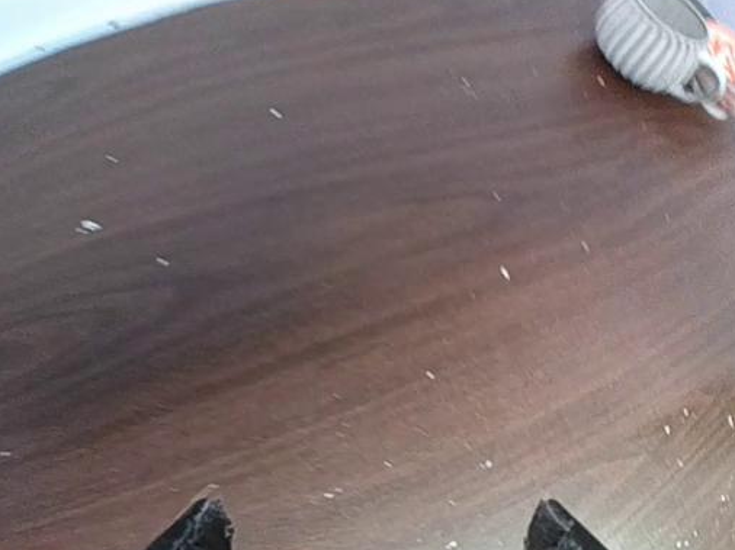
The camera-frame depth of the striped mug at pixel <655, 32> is 31 centimetres.
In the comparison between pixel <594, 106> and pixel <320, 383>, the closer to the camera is pixel <320, 383>.
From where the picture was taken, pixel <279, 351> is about 25 centimetres away.
